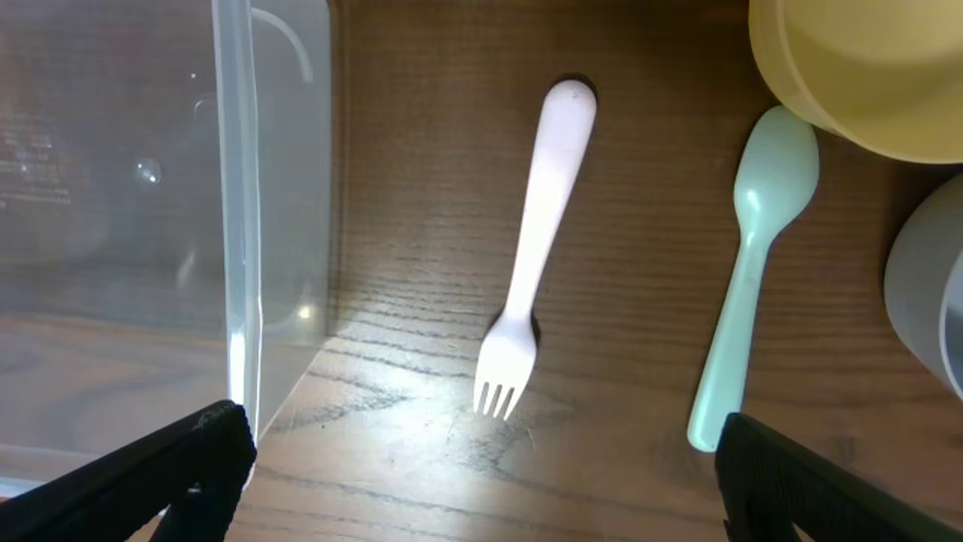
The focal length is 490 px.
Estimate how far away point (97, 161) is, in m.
0.223
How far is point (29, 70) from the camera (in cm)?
21.4
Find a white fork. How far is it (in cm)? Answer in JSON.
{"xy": [509, 348], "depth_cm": 22.4}
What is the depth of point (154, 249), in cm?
23.1
